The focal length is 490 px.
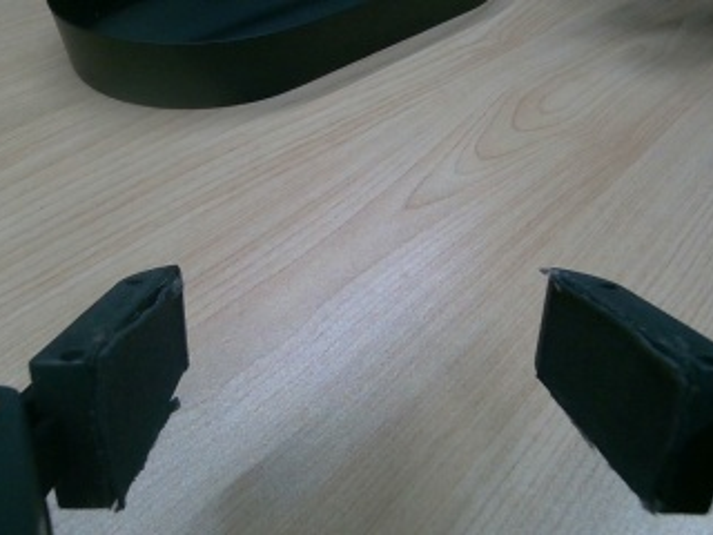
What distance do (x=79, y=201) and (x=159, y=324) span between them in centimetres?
12.8

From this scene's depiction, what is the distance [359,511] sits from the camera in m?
0.116

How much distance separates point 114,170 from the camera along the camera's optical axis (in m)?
0.192

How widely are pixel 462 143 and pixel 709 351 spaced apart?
0.165 meters

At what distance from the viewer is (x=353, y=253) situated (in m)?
0.171

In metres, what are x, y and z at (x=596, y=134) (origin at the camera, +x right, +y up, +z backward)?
(0.108, 0.060, -0.228)

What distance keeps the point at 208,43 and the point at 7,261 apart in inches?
4.72

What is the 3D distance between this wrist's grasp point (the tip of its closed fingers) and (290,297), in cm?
4.8

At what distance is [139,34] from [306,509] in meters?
0.270

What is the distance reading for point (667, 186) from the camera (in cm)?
20.6

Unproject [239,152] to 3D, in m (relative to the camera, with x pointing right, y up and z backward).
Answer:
(-0.050, 0.049, -0.204)

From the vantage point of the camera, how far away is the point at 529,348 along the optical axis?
0.493ft

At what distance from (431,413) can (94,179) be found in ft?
0.515

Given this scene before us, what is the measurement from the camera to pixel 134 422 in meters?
0.072

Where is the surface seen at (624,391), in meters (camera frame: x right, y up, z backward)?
(0.039, -0.018, -0.073)

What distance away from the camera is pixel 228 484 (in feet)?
0.386

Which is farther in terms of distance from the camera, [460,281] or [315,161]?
[315,161]

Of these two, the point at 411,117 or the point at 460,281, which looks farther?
the point at 411,117

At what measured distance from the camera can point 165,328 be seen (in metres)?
0.084

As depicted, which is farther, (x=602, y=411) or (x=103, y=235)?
(x=103, y=235)

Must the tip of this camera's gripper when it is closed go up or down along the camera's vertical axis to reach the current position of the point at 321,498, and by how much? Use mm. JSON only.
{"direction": "down", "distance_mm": 49}

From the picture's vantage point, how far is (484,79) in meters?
0.255

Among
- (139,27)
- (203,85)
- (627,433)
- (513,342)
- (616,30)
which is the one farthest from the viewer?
(616,30)

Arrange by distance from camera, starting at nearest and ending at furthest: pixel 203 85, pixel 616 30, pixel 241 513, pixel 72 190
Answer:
pixel 241 513
pixel 72 190
pixel 203 85
pixel 616 30

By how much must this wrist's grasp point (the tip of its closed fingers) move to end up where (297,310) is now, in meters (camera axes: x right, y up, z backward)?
(-0.019, -0.006, -0.039)

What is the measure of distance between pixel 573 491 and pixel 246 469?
0.082m

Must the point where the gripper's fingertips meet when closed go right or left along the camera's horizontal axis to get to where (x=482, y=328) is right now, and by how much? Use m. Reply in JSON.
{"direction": "right", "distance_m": 0.039}
